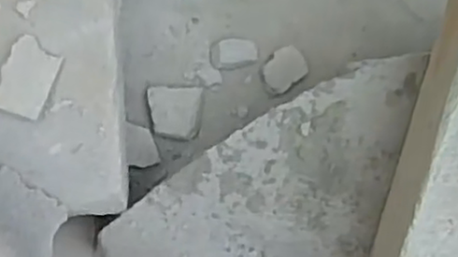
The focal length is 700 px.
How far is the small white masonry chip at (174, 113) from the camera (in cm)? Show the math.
Edge pixels: (147, 103), (202, 103)
True size ≈ 3.9 cm
Size in pixels = 202 - 147 = 55 px
Distance = focal length * true size / size in pixels = 700 * 3.9 / 55 = 49.6 cm
